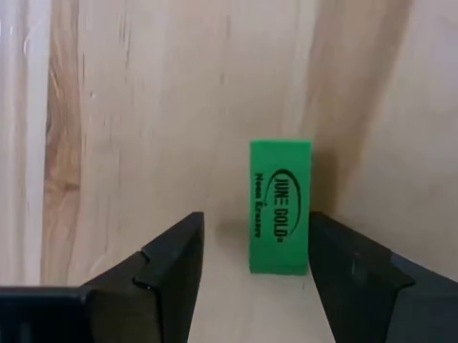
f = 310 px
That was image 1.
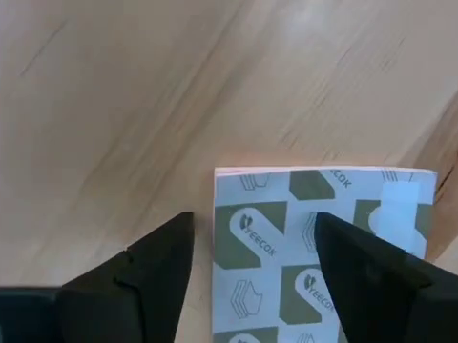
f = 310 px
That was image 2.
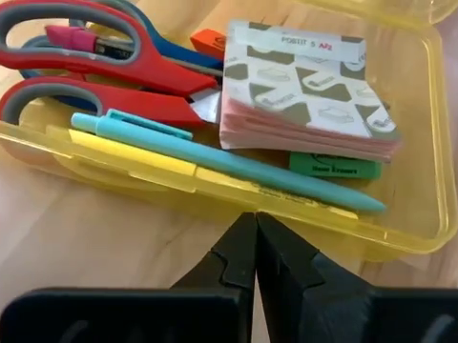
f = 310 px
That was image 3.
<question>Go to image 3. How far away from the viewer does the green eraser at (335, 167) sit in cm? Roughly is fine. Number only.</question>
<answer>14</answer>
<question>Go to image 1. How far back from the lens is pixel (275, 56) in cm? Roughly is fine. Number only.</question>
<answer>10</answer>
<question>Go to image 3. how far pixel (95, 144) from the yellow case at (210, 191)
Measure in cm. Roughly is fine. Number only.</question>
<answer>5</answer>
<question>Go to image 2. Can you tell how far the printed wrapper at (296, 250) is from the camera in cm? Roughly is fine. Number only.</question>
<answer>11</answer>
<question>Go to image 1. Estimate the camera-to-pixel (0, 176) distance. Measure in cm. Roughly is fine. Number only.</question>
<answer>12</answer>
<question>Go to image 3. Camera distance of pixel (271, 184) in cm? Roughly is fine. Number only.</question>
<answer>13</answer>
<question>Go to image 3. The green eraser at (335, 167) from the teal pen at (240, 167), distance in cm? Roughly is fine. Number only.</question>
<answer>4</answer>
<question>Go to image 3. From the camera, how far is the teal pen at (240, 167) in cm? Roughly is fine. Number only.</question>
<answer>13</answer>
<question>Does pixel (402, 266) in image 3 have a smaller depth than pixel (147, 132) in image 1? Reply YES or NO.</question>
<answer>NO</answer>
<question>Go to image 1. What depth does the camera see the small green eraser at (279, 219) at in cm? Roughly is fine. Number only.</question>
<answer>9</answer>
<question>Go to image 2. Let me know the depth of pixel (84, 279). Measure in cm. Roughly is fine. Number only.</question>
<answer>6</answer>
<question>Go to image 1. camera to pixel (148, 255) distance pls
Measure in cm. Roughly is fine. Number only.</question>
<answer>7</answer>
